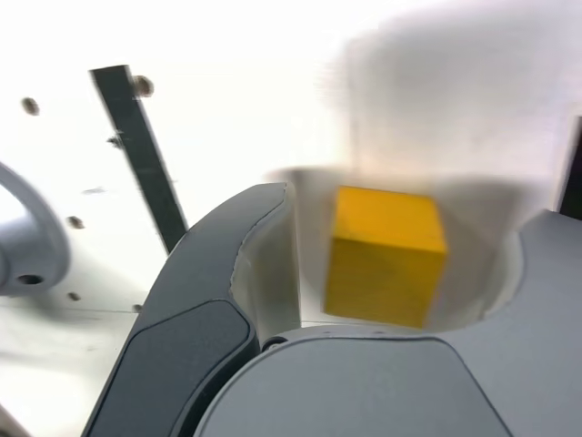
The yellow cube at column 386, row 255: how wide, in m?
Approximately 0.040 meters
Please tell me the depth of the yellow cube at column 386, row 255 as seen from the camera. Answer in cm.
Approximately 12.6 centimeters
